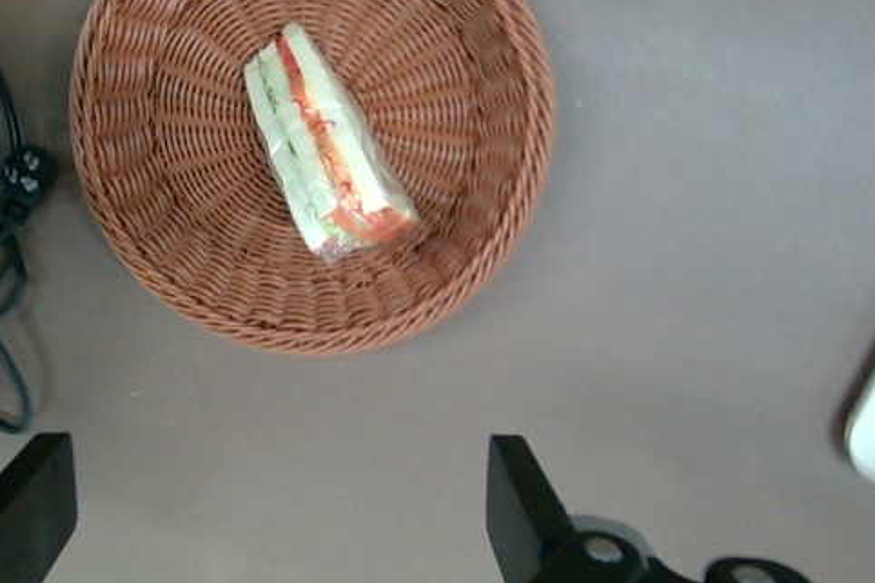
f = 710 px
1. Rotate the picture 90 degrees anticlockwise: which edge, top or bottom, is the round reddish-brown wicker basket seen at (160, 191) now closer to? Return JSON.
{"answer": "bottom"}
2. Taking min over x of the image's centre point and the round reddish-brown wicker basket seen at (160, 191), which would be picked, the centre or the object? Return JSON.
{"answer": "the object"}
